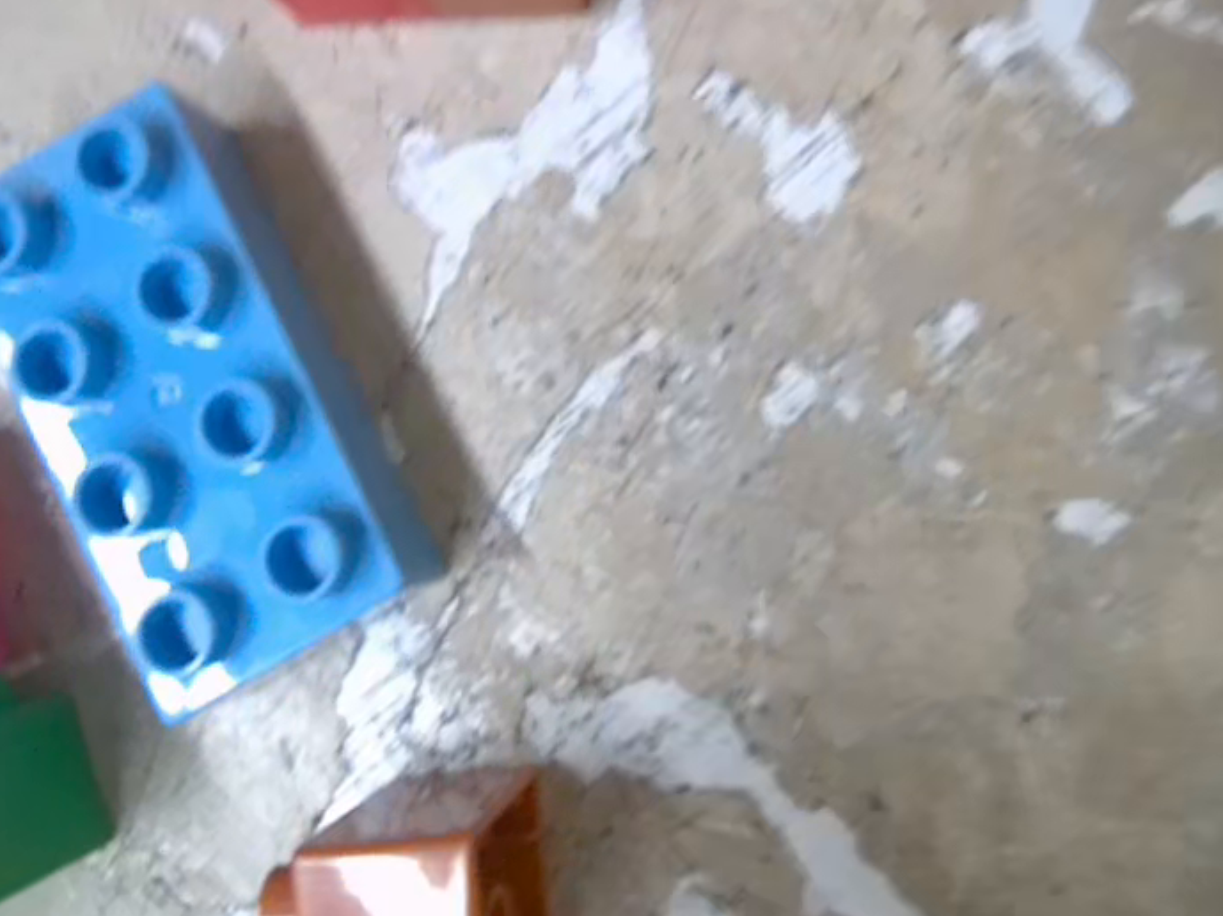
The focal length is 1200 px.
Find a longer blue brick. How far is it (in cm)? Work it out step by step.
Position in the image: (194, 409)
Edge pixels: (62, 141), (305, 649)
Size in pixels = sqrt((305 - 62)^2 + (649 - 141)^2) = 563 px
True size: about 6.1 cm
Distance = focal length * true size / size in pixels = 1200 * 6.1 / 563 = 13.0 cm
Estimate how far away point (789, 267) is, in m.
0.15
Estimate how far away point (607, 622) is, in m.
0.15
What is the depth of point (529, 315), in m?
0.15
